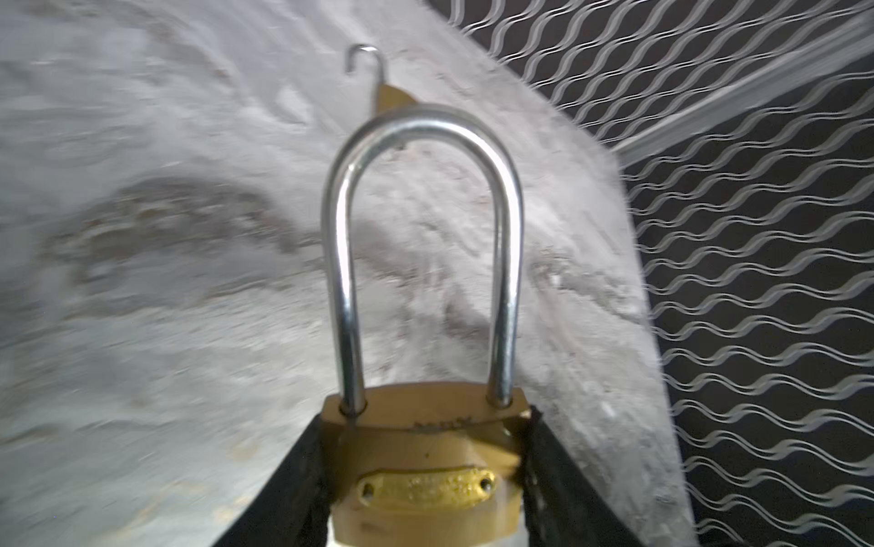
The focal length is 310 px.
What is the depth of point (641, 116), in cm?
62.3
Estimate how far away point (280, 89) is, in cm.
25.0
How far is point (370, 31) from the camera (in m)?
0.327
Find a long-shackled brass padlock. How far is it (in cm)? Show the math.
Location: (420, 445)
Endpoints: (332, 325), (515, 325)
Apparent span = 515 − 332 = 183 px
Real span ≈ 4.5 cm
Distance from the camera = focal length × real span ÷ apparent span = 310 × 4.5 ÷ 183 = 7.6 cm
